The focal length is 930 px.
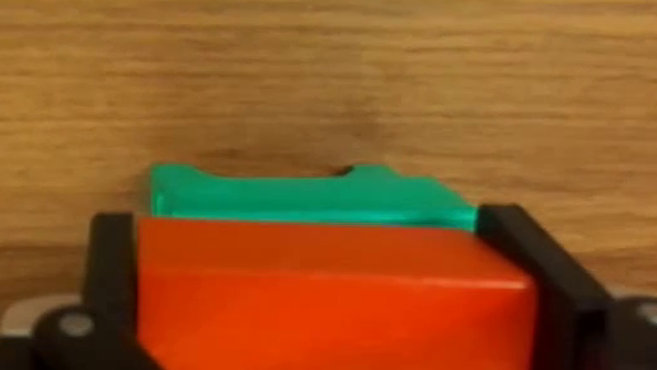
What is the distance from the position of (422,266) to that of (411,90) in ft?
0.304

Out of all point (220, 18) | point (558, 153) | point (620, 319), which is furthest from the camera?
point (558, 153)

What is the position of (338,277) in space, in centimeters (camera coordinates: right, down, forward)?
(0.1, 1.4, 14.4)

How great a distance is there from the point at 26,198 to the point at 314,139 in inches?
2.91

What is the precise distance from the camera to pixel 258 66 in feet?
0.751

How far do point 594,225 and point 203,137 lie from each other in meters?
0.102

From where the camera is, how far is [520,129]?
244 millimetres

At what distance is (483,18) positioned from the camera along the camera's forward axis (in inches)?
9.30

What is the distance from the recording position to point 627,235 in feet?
0.838

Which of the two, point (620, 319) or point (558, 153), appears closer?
point (620, 319)

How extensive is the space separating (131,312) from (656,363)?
0.226ft

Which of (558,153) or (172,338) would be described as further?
(558,153)

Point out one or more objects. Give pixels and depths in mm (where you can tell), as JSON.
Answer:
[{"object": "green block", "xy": [298, 197]}, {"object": "orange block", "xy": [334, 346], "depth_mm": 146}]

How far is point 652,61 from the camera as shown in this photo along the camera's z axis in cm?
24.6

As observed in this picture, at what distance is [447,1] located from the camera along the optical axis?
234 mm

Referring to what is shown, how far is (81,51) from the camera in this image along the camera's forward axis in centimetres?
22.0

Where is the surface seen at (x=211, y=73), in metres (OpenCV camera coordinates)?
(-0.029, -0.028, 0.227)

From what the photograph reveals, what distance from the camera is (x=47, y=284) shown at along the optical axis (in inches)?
5.08
